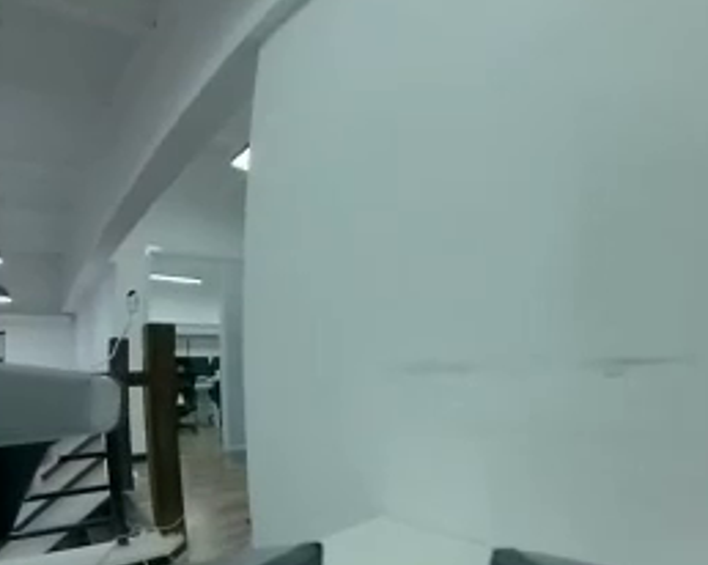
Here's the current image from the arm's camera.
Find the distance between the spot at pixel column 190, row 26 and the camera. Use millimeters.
I'd say 1980 mm.
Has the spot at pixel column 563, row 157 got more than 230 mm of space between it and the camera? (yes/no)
Yes.
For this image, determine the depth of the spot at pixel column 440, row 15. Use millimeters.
The spot at pixel column 440, row 15 sits about 760 mm away.
